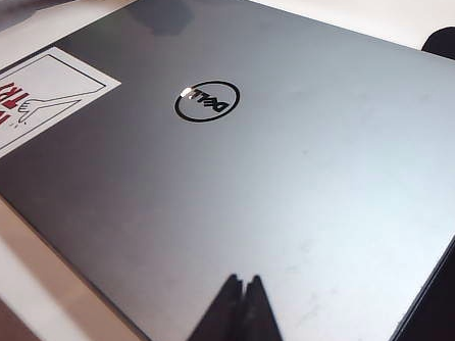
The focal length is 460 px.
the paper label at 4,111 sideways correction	left 17.6 cm
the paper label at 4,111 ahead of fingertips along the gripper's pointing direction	18.7 cm
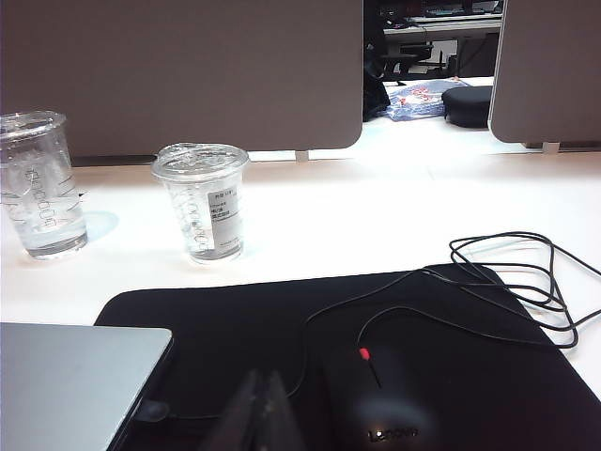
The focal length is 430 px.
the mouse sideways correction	right 4.9 cm
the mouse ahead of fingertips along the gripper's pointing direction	8.8 cm
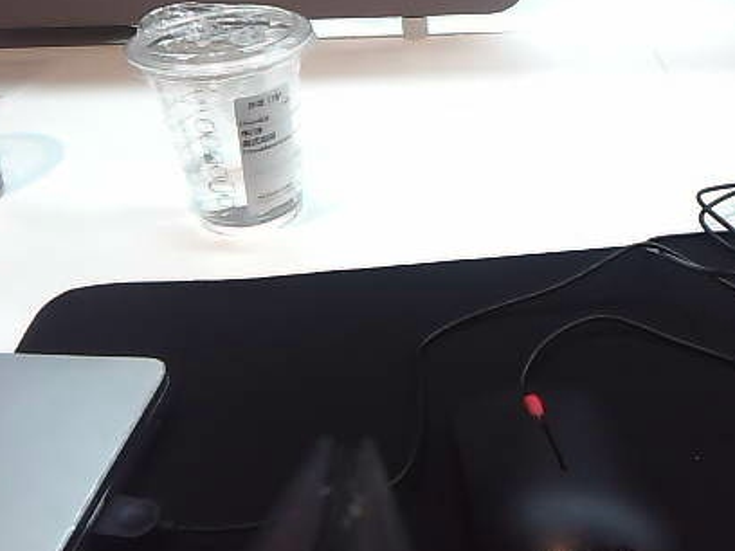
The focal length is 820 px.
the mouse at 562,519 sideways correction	right 4.7 cm
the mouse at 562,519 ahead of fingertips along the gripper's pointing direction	8.8 cm
